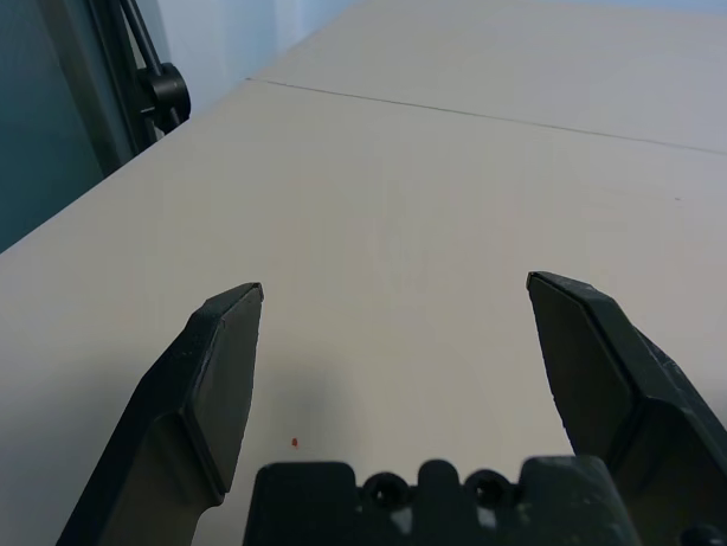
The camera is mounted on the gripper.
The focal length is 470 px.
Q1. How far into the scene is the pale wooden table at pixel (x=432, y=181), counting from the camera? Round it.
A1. 14 in

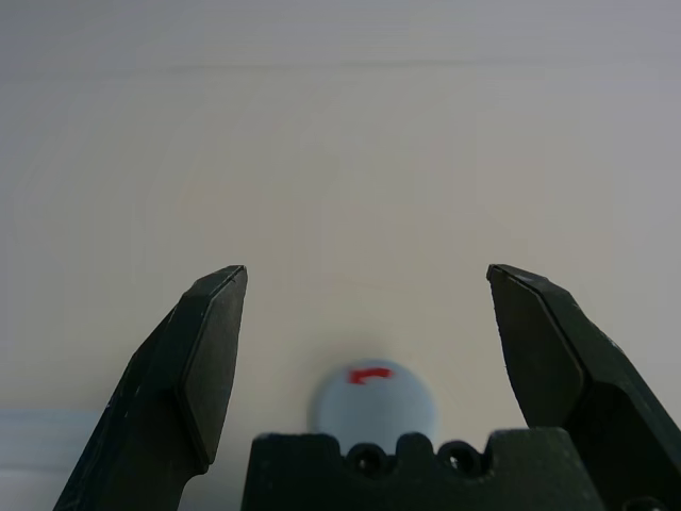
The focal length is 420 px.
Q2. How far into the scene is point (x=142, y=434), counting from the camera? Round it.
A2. 3 in

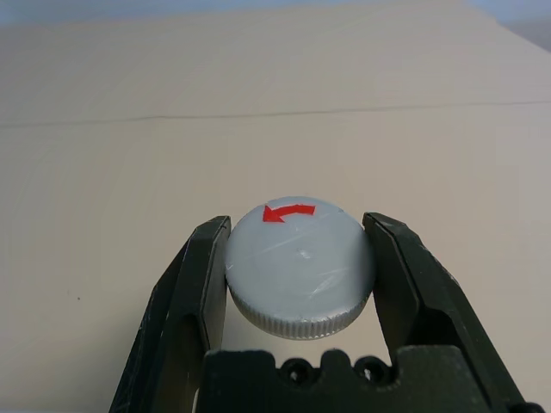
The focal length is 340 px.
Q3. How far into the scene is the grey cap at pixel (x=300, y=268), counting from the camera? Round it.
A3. 4 in

